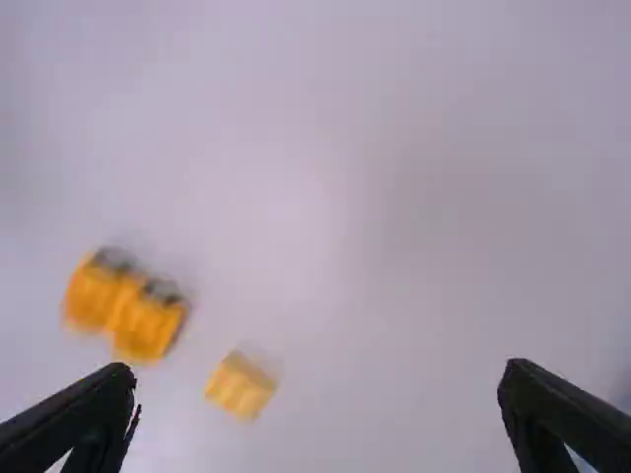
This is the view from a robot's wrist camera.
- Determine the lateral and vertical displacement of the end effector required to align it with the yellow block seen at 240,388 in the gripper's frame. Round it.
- Left: 6 cm, down: 18 cm.
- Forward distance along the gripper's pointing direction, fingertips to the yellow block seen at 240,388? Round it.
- Around 16 cm.
